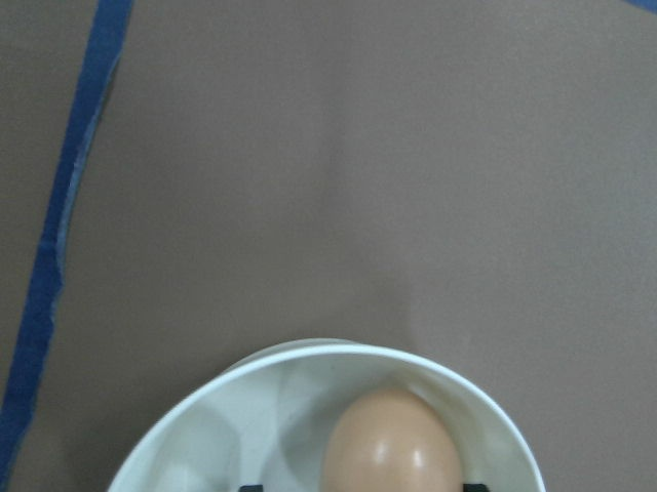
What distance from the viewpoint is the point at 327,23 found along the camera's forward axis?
0.549ft

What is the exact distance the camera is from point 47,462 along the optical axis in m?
0.167

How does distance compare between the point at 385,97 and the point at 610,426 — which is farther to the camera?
the point at 610,426

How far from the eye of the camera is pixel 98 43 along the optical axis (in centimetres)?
15.9

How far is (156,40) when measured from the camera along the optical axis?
0.161 metres

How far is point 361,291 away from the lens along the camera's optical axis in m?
0.176

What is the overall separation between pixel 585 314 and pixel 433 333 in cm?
6.2

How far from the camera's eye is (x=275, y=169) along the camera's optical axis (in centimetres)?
16.9

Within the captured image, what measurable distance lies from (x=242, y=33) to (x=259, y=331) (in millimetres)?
105

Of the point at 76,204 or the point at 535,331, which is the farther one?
the point at 535,331

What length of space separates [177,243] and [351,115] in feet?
0.252

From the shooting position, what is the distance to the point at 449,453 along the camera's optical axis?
15.8 centimetres

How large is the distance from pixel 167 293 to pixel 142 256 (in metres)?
0.016

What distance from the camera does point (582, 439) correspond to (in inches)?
7.53

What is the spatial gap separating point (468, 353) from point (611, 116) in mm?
105

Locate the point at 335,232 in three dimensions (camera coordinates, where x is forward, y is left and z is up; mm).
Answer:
(173, -2, 6)

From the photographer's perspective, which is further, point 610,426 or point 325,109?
point 610,426

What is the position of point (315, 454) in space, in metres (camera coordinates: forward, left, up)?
(0.182, 0.005, -0.079)

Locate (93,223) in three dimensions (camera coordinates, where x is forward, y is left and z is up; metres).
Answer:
(0.164, 0.081, 0.009)

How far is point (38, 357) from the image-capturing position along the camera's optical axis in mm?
165

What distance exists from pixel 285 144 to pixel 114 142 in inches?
2.29
